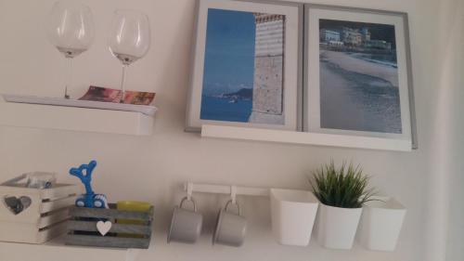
Guess how far the wooden crate at (115,233) is from the lens. Report lengths in centimetres. Roughly is fine. Just the number. 97
Estimate the wine glass at (128,39)'s real width, not how big it looks in the image. Report lengths in centimetres. Roughly is fine. Just the number. 10
Estimate the camera's range to the framed photograph at (357,75). Report lengths in centimetres. Roughly is fine. Just the number. 117
The wooden crate at (115,233) length in centimetres? Roughly is fine. Just the number. 20
length the wine glass at (128,39) please
Report lengths in centimetres. Roughly is fine. Just the number. 23
Give your best guess for how wide the framed photograph at (357,75) is. Report lengths in centimetres. Roughly is fine. Just the number. 31
distance from camera to the wine glass at (128,39) in centimetres? Roughly is fine. Just the number. 100
I'd like to know the width of the white plant pot at (292,215). Report lengths in centimetres. Roughly is fine. Just the number. 11
